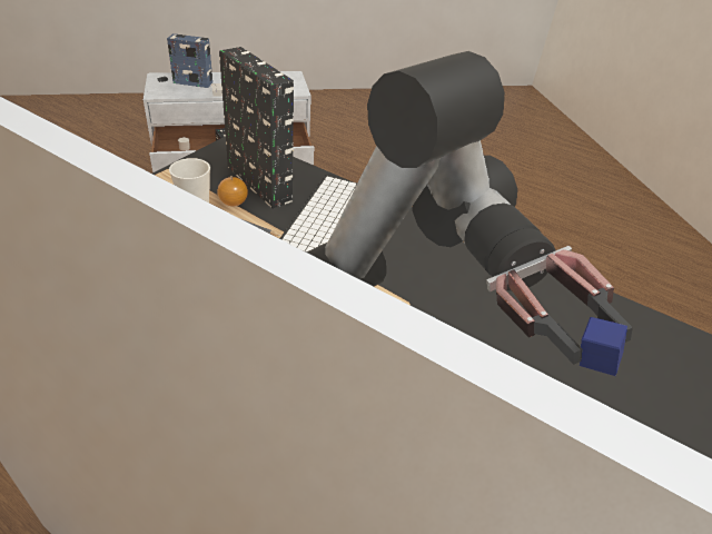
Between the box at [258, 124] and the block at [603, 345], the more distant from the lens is the box.
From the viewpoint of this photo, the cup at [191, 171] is 113.9 centimetres away.
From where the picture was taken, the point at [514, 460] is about 20.2 centimetres away.
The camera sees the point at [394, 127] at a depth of 52.6 centimetres.
